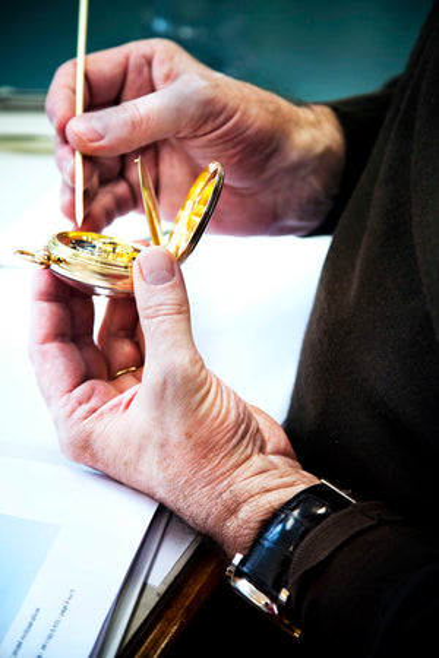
(1) If I'm looking through this camera, how far away is the wristwatch?
Solution: 373 mm
(2) Depth to pixel (198, 97), please.
Solution: 499 mm
(3) What's the depth to pixel (208, 401)?
Solution: 393 mm
(4) Estimate how far from the lens pixel (324, 316) is.
Solution: 437 mm
(5) what depth is pixel (160, 413) at
Solution: 389 mm
(6) How far apart, point to point, are pixel (198, 97) and the wristwatch at (281, 550)?
Solution: 258 mm
(7) For the log: distance between pixel (324, 316) and pixel (160, 413)?
Solution: 100 mm
